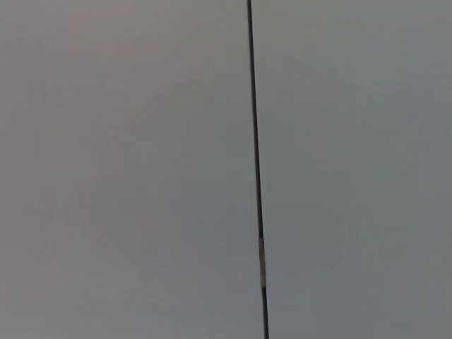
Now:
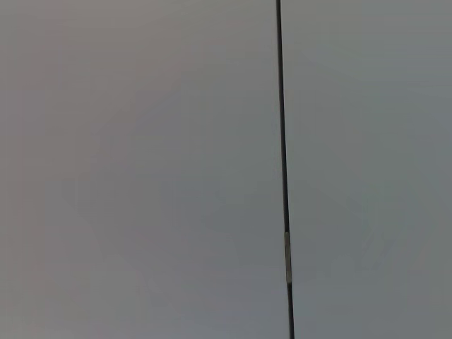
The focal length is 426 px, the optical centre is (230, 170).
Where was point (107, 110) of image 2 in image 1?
[86, 120]
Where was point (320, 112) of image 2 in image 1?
[290, 122]
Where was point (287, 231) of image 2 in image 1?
[260, 236]
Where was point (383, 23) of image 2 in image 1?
[348, 39]
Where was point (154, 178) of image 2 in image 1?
[131, 186]
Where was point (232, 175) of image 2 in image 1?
[208, 183]
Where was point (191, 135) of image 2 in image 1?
[168, 145]
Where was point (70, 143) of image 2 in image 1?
[48, 152]
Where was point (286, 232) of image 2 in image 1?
[260, 238]
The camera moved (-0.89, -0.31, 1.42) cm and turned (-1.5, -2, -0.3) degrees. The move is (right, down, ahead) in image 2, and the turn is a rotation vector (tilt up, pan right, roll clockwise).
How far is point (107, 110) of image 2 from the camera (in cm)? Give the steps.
In image 1: (86, 120)
Lens distortion: small
With the camera's turn undone = (86, 120) rotated by (1.5, 2, 0.3) degrees = (102, 109)
Parallax in x = 102 − 107 = -5 px, too small to triangulate
Depth by eye ≈ 39.5 cm
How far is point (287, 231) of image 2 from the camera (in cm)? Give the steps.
In image 1: (260, 236)
Lens distortion: small
With the camera's turn undone = (260, 236) rotated by (1.5, 2, 0.3) degrees = (275, 225)
Parallax in x = 275 − 287 = -12 px
Pixels from centre = 275 − 230 = 45 px
Depth = (focal length × move right − pixels from centre × move ahead) ÷ parallax = (426 × (-0.89) − 45 × 1.42) ÷ (-12) = (-379.14 − 63.9) ÷ (-12) = -443.04 ÷ (-12) = 36.9 cm
